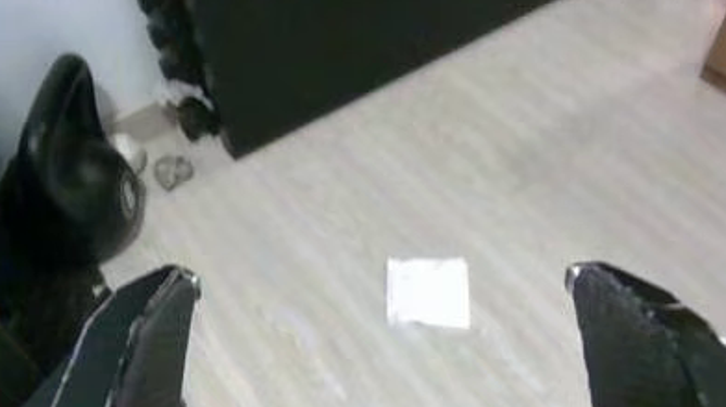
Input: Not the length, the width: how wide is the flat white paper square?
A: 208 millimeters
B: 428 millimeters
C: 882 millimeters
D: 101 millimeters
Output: D: 101 millimeters
